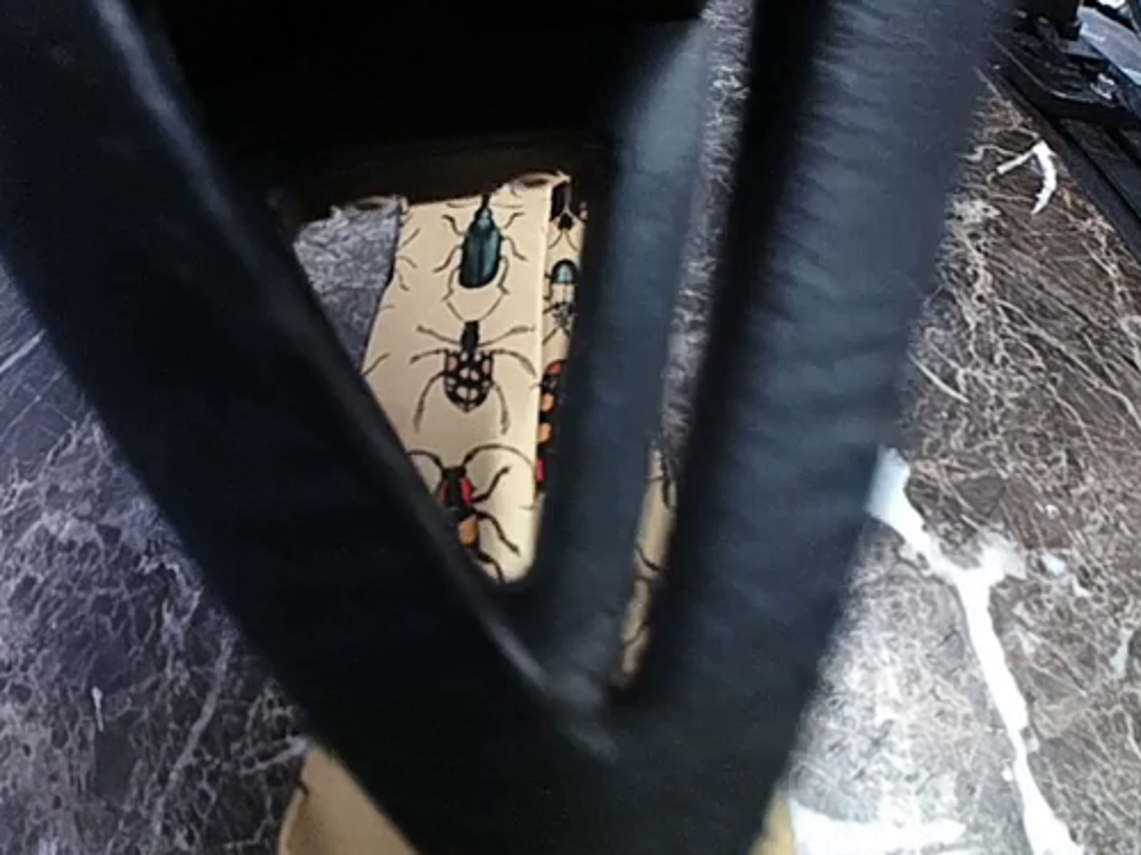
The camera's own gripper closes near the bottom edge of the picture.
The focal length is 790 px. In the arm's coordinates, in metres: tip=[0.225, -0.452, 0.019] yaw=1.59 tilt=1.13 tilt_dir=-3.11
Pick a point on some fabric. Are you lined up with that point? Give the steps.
Fabric: at (476, 314)
Where the gripper would land if lowered vertically: (550, 848)
Offset right in the picture ~ -0.013 m
Offset up in the picture ~ 0.100 m
Picture right, in the arm's axes = (cos(yaw), sin(yaw)) = (cos(1.59), sin(1.59)) = (-0.019, 1.000)
Picture up, in the arm's axes = (-sin(yaw), cos(yaw)) = (-1.000, -0.019)
Move = offset right * picture right + offset up * picture up = -0.013 * (-0.019, 1.000) + 0.100 * (-1.000, -0.019) = (-0.100, -0.015) m
New position = tip + move = (0.225, -0.452) + (-0.100, -0.015) = (0.125, -0.467) m
Length of the move = sqrt((-0.100)**2 + (-0.015)**2) = 0.101 m
Lined up (within 0.02 m)? 0.101 >= 0.02, so no
